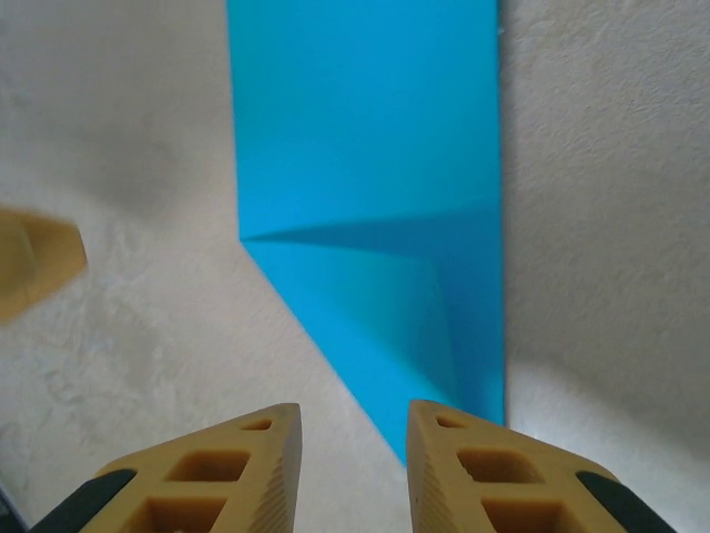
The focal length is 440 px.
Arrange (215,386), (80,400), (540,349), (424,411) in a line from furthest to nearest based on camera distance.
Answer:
(80,400) > (215,386) > (540,349) > (424,411)

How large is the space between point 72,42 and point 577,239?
25.8 cm

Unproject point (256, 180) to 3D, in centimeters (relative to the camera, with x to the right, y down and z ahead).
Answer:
(-3.5, -3.0, 15.9)

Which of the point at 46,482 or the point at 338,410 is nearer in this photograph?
the point at 338,410

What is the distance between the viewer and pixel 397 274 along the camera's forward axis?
129 millimetres

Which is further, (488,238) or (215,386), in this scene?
(215,386)

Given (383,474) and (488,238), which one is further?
(383,474)

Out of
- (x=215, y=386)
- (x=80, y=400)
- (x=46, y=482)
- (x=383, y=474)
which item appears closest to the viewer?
(x=383, y=474)

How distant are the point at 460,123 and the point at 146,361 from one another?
182 millimetres

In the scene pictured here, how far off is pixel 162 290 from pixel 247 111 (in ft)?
0.30

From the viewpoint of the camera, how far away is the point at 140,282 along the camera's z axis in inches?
8.22

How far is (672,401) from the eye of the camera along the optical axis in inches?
3.72

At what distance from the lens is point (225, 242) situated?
0.564 feet

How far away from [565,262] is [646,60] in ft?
0.15

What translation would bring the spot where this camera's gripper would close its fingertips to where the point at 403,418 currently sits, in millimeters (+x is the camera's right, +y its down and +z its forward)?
(15, 13, 38)

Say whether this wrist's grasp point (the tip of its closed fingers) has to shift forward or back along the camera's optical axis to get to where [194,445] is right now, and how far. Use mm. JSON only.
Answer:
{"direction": "back", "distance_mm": 22}

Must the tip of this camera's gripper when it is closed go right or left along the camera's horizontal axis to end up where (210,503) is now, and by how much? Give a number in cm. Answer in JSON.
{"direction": "left", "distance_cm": 2.0}

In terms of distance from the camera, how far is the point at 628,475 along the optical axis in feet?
0.33

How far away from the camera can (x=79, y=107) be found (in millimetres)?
228

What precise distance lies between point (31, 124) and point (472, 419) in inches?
11.92

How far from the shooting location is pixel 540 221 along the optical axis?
107mm

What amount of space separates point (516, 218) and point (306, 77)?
8.1 centimetres

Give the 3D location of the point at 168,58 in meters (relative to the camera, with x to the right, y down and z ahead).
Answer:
(-0.077, -0.086, 0.182)

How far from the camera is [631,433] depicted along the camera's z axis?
0.10 m

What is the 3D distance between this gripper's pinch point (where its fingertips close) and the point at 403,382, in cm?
4.0

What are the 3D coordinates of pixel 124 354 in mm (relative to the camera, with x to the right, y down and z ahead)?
(-117, 47, 223)

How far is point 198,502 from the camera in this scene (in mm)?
59
